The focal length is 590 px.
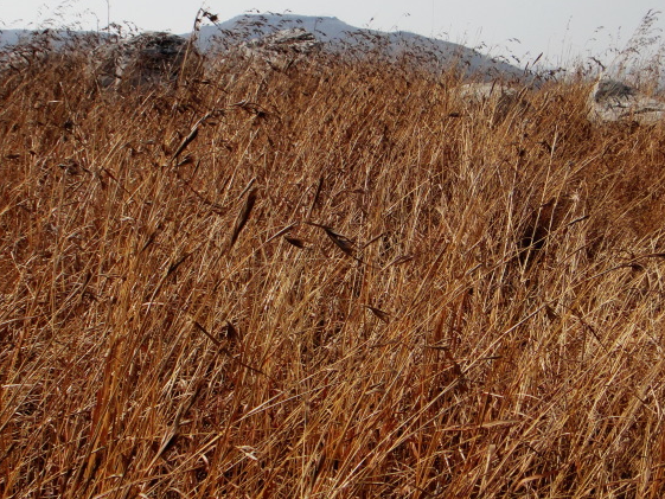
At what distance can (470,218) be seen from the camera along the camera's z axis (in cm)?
209

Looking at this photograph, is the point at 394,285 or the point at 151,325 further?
the point at 394,285

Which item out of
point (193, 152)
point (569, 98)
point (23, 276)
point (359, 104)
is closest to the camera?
point (23, 276)

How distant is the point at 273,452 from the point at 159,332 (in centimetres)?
37

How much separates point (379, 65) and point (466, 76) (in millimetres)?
1020

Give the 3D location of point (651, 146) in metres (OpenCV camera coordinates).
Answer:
(2.12, -0.69, 3.98)

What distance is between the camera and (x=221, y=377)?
1.59 m

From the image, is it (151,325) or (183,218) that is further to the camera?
(183,218)

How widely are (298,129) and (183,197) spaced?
1.09 meters

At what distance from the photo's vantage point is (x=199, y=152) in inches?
102

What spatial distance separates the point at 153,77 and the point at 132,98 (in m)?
1.43

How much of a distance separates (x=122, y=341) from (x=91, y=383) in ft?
0.61

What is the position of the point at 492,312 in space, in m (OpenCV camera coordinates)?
(0.45, 0.18, 1.67)

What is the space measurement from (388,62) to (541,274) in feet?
11.0

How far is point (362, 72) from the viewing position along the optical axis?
4502mm

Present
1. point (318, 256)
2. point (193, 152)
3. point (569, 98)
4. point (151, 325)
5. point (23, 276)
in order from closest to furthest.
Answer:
point (151, 325) < point (23, 276) < point (318, 256) < point (193, 152) < point (569, 98)

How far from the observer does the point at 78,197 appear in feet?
6.74

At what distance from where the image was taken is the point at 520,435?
52.3 inches

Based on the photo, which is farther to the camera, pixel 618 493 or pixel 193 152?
pixel 193 152

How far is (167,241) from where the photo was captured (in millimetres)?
1654

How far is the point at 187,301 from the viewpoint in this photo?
4.84 ft

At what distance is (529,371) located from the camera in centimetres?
149

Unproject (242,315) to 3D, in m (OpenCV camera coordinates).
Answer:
(-0.25, 0.18, 1.60)
